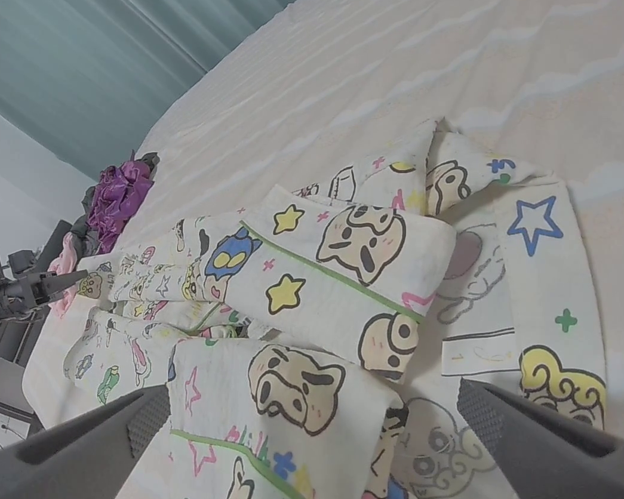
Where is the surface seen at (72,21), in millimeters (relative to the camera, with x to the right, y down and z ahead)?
(-1349, -1269, 1181)

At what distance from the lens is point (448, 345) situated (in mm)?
118

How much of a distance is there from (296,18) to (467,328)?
87.6 centimetres

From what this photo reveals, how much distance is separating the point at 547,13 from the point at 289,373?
0.305 meters

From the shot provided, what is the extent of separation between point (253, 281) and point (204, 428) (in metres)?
0.083

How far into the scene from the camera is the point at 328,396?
11.4cm

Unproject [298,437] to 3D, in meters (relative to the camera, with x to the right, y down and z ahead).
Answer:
(-0.004, 0.065, 0.098)

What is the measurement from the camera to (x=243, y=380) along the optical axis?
13.2 centimetres

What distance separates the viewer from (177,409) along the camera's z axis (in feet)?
0.526

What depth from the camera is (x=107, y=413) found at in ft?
0.211

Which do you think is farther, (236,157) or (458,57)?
(236,157)

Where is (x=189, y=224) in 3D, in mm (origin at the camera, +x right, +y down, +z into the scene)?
(-130, -26, 312)

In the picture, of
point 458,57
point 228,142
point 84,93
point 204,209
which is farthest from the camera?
point 84,93

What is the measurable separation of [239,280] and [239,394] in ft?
0.231

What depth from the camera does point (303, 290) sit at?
15.1 centimetres

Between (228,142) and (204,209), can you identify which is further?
(228,142)

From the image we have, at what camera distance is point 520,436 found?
59 millimetres

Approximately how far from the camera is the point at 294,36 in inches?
23.09

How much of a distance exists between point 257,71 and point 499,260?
65.0 centimetres

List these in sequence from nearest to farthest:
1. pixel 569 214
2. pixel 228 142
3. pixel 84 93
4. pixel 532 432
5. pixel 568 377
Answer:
pixel 532 432 < pixel 568 377 < pixel 569 214 < pixel 228 142 < pixel 84 93

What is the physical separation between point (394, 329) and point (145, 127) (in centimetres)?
221.8

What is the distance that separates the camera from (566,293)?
3.76 inches

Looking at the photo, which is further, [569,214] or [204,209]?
[204,209]
